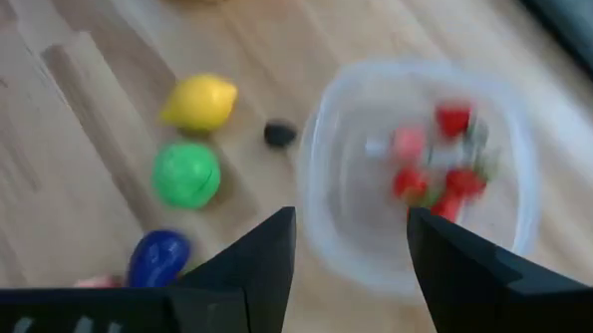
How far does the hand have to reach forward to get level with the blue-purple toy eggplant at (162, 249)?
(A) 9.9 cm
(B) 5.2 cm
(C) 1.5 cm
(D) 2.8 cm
A
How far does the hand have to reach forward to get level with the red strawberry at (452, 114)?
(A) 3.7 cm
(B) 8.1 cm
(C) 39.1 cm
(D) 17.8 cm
D
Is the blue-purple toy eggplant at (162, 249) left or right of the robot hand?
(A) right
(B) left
B
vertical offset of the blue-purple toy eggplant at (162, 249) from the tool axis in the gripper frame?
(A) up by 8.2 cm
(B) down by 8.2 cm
B
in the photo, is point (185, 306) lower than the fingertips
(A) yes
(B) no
A
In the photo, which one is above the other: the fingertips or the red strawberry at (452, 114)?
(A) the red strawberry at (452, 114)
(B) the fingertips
A
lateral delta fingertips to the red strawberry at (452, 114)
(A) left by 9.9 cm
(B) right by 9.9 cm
B
